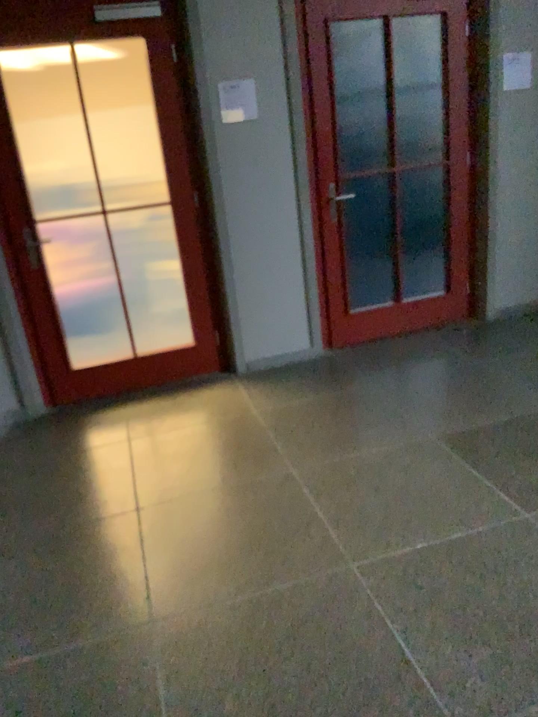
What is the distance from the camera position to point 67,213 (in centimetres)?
342

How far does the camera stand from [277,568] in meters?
2.09

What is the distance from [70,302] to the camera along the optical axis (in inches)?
140

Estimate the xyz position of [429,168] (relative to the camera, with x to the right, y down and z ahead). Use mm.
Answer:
(1053, -1195, 3955)

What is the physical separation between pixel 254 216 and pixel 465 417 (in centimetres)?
169

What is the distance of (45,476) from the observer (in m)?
2.90

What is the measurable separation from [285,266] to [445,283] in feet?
3.97

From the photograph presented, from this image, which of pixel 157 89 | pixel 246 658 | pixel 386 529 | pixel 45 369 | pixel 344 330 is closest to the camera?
pixel 246 658

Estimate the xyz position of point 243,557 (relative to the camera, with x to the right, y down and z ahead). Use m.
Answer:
(-0.09, 0.74, 2.17)

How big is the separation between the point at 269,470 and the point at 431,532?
81cm

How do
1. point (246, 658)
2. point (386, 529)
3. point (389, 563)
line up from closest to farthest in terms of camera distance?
point (246, 658) → point (389, 563) → point (386, 529)

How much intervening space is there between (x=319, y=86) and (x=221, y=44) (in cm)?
63

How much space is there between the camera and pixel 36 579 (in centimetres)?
218

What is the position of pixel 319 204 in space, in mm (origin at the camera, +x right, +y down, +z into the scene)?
(323, -915, 3783)

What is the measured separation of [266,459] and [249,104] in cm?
201

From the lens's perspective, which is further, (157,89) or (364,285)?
(364,285)

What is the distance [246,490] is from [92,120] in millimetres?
2182

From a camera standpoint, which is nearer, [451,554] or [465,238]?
[451,554]

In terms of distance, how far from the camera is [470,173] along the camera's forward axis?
4.02 meters

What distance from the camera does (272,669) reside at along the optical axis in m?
1.70

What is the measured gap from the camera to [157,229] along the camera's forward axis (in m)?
3.58

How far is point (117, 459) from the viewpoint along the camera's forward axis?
9.78ft
